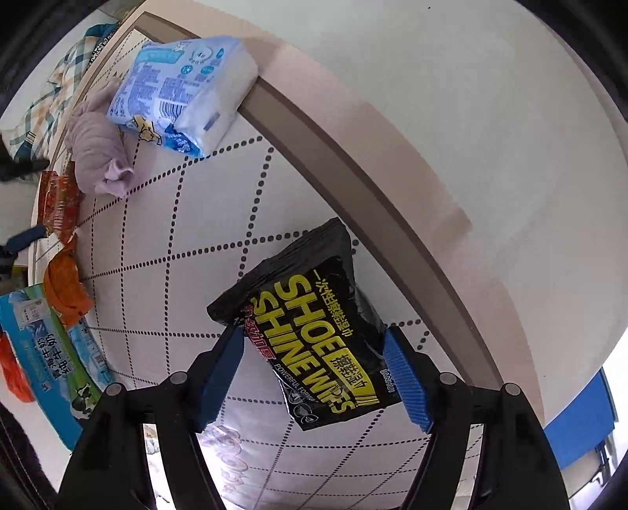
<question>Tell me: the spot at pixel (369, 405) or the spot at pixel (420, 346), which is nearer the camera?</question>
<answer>spot at pixel (369, 405)</answer>
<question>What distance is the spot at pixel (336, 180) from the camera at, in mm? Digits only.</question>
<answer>125</answer>
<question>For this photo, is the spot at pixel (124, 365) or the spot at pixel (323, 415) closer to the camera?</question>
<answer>spot at pixel (323, 415)</answer>
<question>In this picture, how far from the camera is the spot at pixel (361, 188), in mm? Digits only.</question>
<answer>124</answer>
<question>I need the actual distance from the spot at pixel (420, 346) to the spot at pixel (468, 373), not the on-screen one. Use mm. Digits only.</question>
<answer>50</answer>
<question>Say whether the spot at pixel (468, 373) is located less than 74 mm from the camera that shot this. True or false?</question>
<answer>false</answer>
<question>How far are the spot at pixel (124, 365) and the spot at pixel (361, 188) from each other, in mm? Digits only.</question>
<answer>291</answer>
